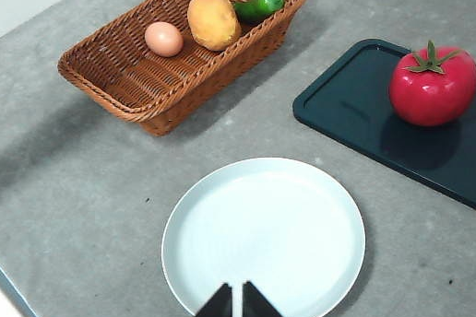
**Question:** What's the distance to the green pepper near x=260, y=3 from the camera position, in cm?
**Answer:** 51.2 cm

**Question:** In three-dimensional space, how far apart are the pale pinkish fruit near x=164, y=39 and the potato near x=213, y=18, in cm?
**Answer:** 7.4 cm

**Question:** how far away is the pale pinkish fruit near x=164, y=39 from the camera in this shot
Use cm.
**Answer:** 55.2 cm

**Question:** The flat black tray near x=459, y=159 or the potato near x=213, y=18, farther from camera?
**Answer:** the potato

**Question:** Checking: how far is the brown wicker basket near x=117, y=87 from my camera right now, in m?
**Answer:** 0.570 m

